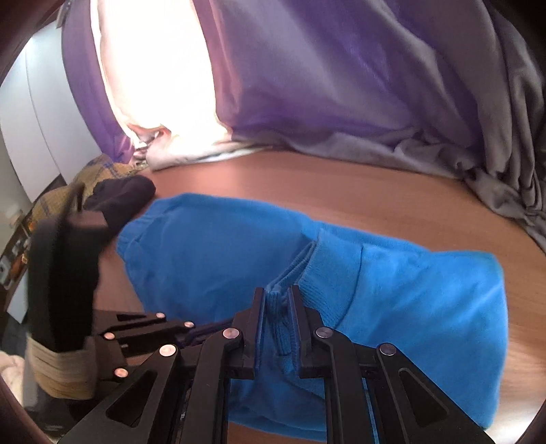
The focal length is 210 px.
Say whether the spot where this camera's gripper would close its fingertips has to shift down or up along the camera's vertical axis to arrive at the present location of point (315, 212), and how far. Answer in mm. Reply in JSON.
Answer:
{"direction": "up", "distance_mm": 61}

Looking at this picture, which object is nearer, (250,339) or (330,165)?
(250,339)

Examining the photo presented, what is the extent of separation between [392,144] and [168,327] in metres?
0.389

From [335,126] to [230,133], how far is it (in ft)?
0.826

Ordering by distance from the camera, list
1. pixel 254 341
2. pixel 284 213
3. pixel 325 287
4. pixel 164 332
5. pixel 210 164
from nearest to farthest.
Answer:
pixel 254 341, pixel 164 332, pixel 325 287, pixel 284 213, pixel 210 164

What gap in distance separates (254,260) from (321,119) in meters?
0.286

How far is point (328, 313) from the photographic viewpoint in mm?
125

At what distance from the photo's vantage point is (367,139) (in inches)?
12.11

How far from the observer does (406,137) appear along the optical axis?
0.281 metres

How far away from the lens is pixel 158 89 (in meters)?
0.414

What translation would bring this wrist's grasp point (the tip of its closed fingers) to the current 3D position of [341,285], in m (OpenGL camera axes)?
(0.046, 0.002, -0.004)

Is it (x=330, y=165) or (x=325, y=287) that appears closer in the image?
(x=325, y=287)

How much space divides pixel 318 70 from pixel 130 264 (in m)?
0.383

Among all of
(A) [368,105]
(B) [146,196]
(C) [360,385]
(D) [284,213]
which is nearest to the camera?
(C) [360,385]

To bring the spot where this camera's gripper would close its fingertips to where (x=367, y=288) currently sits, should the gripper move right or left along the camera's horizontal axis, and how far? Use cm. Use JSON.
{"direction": "right", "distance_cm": 6.2}

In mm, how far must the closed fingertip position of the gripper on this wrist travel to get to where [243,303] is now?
36

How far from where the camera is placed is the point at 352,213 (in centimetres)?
23.1

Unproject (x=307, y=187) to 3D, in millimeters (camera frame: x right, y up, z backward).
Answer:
(52, 65, -290)

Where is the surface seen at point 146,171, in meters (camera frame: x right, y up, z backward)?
(-0.391, 0.193, -0.562)

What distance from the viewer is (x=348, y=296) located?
0.424ft

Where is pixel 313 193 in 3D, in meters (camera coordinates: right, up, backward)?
(0.057, 0.053, -0.276)

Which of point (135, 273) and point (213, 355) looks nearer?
point (213, 355)

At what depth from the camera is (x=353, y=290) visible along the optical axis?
0.131 metres

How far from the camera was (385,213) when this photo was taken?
0.221m

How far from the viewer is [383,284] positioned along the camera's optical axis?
12.3 centimetres

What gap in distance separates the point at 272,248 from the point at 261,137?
32.5 centimetres

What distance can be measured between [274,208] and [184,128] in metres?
0.453
